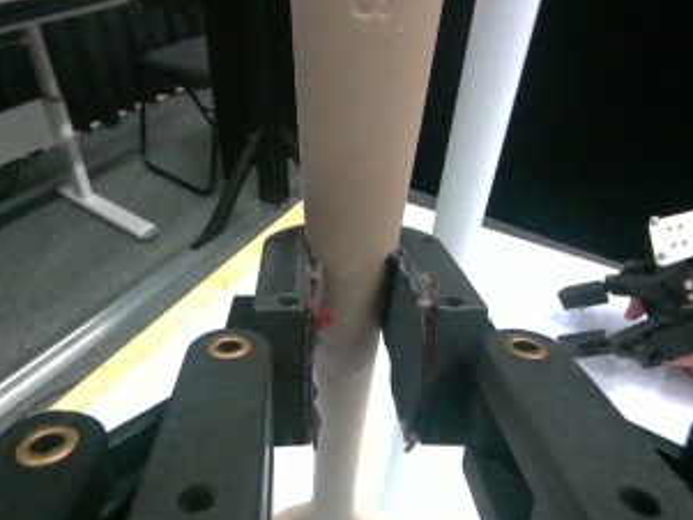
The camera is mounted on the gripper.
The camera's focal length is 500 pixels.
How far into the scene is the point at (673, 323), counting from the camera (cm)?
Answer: Approx. 40.7 cm.
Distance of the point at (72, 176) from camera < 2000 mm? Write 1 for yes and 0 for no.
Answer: 1
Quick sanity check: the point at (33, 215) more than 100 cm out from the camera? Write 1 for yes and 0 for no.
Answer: 1
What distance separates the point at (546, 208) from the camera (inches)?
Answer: Approx. 50.9 in.
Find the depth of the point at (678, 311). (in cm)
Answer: Approx. 41.2 cm.
